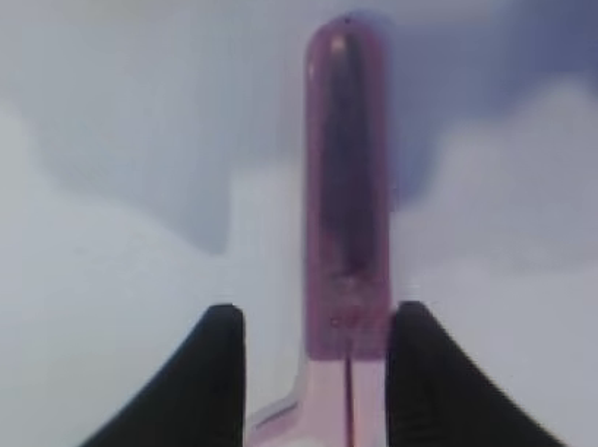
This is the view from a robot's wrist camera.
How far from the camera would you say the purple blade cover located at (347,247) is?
144 mm
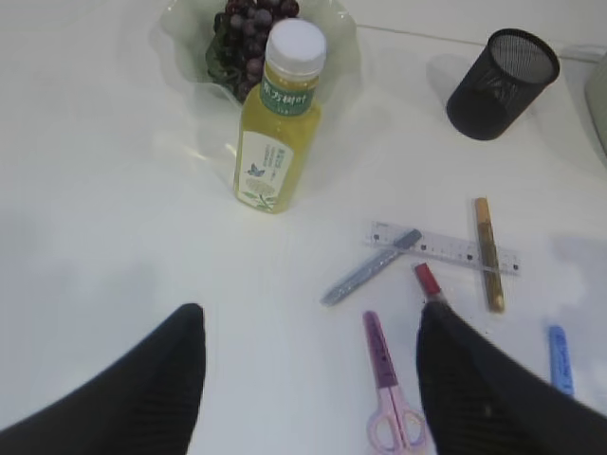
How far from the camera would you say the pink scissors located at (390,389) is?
413 mm
